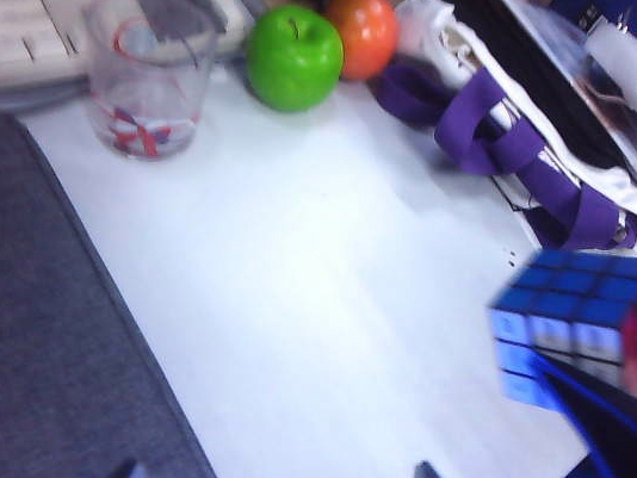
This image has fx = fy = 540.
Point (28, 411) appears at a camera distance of 27 cm.
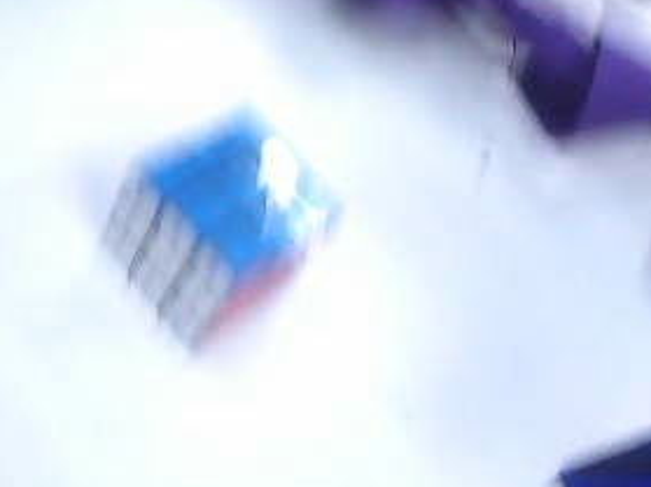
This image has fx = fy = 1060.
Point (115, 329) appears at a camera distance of 39 cm.
